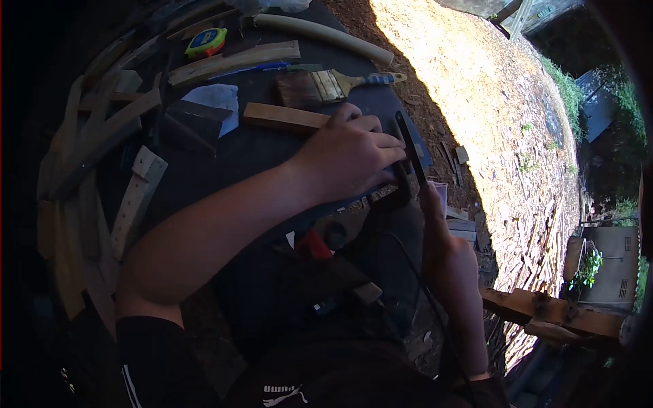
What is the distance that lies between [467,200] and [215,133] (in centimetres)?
141.2

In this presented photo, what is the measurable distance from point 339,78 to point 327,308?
0.388m

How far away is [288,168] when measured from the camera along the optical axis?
20.2cm

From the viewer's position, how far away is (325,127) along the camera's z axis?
0.222m

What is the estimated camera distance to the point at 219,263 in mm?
197

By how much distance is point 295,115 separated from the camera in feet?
0.783

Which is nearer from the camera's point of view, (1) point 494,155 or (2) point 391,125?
(2) point 391,125

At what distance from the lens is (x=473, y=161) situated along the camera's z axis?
47.56 inches

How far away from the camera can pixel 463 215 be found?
690 mm

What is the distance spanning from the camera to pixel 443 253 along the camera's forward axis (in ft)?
0.767

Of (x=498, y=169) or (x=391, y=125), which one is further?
(x=498, y=169)

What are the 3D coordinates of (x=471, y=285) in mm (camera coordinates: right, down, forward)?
(176, 101, 217)

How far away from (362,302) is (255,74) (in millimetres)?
430

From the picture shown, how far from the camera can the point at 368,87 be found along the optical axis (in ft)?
0.944

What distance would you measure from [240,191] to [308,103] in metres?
0.148

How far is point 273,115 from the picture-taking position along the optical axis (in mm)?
233

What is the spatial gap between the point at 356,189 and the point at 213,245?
16.7 cm

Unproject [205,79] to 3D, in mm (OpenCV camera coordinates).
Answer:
(-196, -194, 224)

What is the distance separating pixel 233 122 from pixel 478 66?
2.181 metres

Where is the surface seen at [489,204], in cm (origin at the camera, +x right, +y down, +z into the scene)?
(117.1, -2.8, 128.4)
